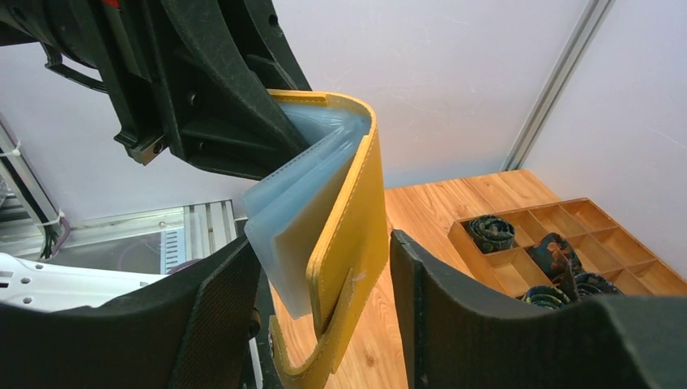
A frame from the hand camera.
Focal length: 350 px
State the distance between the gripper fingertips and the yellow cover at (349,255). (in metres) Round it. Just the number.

0.02

